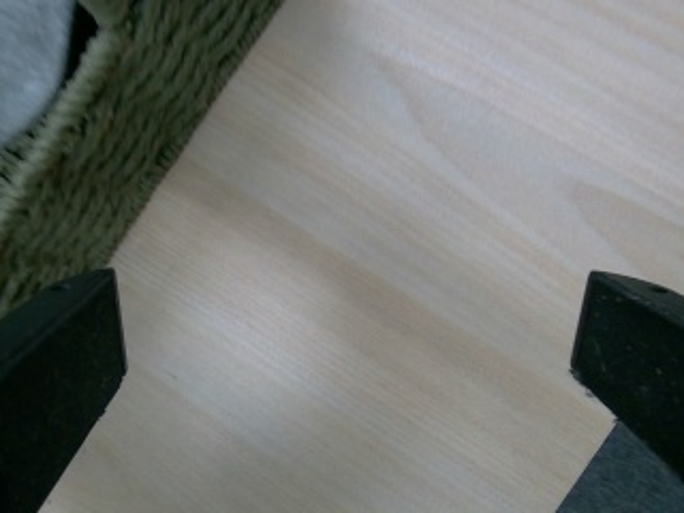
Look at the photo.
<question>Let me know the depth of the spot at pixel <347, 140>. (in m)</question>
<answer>0.176 m</answer>
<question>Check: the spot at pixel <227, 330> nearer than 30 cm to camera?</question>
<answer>yes</answer>
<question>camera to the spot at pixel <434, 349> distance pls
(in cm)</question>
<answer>17.6 cm</answer>
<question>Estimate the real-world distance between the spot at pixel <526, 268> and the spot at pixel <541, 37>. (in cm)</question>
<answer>8.4 cm</answer>
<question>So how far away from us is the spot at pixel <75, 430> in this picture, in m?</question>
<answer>0.072 m</answer>
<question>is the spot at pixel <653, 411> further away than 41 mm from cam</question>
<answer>yes</answer>
